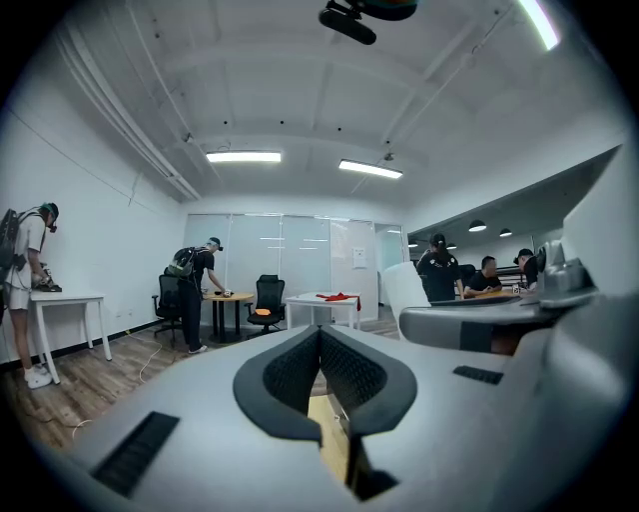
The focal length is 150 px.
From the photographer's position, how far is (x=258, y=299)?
7.850ft

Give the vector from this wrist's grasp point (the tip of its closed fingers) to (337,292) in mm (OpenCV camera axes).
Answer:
(383, 769, 3008)

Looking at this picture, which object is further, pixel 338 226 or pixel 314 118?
pixel 338 226

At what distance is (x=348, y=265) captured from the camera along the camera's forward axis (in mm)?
3269

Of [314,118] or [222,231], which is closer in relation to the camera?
[314,118]

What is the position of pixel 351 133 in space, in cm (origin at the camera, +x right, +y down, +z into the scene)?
(63.5, -234.7, 247.2)

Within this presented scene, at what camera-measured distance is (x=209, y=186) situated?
2840 millimetres

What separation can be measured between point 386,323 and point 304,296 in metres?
1.971

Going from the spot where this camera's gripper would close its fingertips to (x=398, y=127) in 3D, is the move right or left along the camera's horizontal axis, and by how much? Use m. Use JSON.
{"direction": "right", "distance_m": 1.537}

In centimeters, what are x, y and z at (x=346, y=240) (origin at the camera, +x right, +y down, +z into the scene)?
(61.6, -29.2, 334.0)

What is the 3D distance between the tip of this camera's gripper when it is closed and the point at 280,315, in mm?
2373

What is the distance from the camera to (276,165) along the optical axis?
3.049 meters

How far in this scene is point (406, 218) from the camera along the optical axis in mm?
3746

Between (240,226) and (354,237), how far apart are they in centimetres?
249.8

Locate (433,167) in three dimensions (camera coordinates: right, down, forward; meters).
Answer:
(2.605, -1.962, 2.690)

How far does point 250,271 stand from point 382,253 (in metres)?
3.127

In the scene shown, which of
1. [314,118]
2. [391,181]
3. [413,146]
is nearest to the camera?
[314,118]

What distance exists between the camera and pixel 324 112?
81.07 inches

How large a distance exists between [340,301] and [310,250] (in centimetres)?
148.8

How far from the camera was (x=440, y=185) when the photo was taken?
2.604m

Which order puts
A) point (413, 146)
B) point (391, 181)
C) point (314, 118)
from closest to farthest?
point (314, 118) < point (413, 146) < point (391, 181)

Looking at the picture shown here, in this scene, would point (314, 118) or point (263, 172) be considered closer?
point (314, 118)

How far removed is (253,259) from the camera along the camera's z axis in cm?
282.5

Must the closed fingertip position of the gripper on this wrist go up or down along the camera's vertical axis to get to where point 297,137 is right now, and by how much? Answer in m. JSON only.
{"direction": "up", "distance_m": 2.116}

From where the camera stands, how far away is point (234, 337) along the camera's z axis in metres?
2.113

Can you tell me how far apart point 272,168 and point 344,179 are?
1.781 meters

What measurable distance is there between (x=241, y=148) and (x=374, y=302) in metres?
4.399
